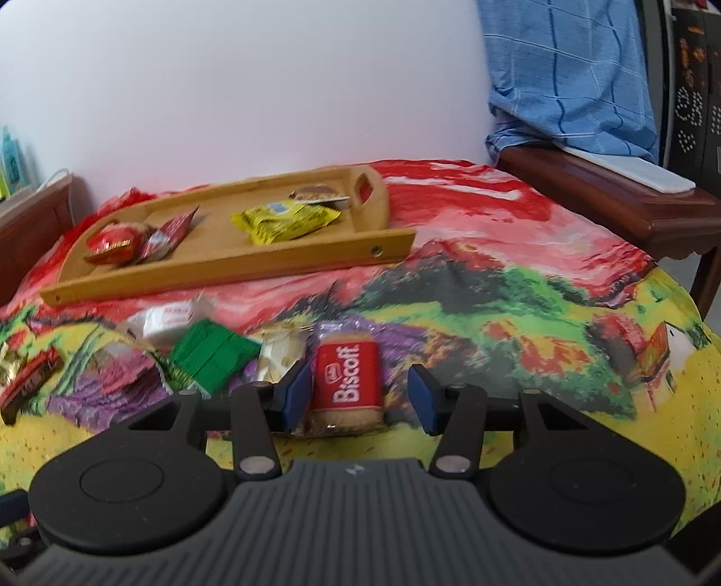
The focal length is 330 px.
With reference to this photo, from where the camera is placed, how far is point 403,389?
16.8 cm

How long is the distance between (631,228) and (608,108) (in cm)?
45.0

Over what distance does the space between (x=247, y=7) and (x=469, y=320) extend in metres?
0.673

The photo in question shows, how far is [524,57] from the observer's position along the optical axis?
48.1 cm

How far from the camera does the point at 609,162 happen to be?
456 mm

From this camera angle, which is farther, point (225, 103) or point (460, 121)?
point (460, 121)

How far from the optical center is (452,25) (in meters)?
0.507

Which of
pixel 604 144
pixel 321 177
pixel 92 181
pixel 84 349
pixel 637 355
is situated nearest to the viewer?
pixel 637 355

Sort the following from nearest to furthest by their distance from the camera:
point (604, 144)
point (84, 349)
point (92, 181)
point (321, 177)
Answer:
point (84, 349)
point (321, 177)
point (604, 144)
point (92, 181)

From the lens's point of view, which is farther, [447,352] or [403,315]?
[403,315]

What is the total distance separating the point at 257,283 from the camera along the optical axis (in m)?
0.256

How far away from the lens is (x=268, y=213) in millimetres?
307

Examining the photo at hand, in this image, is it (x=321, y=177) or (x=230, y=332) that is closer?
(x=230, y=332)

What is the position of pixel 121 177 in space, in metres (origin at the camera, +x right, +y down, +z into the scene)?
(-0.533, -0.248, 0.598)

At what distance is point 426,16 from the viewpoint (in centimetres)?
49.6

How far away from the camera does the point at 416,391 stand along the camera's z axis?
0.114 metres

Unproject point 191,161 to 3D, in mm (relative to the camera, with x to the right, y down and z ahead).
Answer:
(-346, -265, 612)

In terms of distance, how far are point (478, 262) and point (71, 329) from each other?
36.4cm

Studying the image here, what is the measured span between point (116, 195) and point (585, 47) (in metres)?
1.109

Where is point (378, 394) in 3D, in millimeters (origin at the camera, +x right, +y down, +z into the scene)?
(11, 53, 161)

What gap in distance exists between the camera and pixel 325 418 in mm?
151

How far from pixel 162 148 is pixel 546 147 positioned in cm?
79.7

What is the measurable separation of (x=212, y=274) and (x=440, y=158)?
22.55 inches
